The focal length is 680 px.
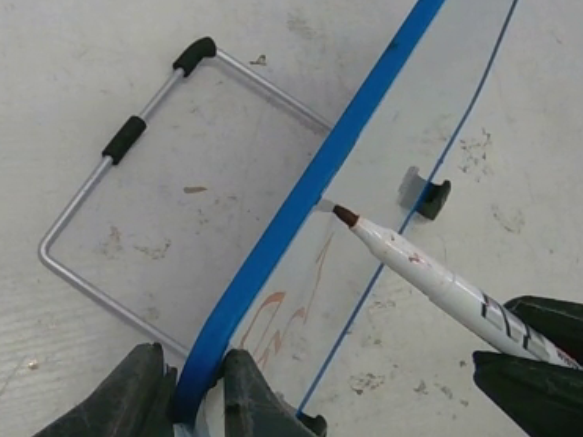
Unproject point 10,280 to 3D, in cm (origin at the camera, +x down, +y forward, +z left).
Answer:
(2.9, 30.8, 13.3)

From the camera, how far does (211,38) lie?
0.396 meters

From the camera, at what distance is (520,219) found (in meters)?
0.453

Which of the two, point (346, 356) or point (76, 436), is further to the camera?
point (346, 356)

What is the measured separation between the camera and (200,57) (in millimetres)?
386

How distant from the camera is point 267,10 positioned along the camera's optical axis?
1.375 feet

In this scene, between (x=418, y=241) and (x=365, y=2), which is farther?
(x=365, y=2)

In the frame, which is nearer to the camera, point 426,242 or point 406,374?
point 406,374

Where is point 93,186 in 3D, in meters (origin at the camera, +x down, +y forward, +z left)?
(-0.016, 0.339, 0.101)

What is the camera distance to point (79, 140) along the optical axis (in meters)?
0.344

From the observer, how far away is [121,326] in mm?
324

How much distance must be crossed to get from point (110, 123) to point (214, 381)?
250mm

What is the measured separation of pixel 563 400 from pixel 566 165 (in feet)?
1.121

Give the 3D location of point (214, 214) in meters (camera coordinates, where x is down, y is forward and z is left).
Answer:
(-0.002, 0.364, 0.042)

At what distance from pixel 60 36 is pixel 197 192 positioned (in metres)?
0.109

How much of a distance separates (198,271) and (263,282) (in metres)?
0.219

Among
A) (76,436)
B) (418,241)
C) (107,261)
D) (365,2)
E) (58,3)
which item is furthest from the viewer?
(365,2)

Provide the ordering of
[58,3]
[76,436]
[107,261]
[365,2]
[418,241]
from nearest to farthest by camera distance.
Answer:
[76,436]
[107,261]
[58,3]
[418,241]
[365,2]

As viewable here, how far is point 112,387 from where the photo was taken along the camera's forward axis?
4.30 inches

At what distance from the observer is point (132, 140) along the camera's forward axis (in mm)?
353

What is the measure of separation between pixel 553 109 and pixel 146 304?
321mm

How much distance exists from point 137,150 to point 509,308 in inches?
8.86

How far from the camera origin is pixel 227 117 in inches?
15.15
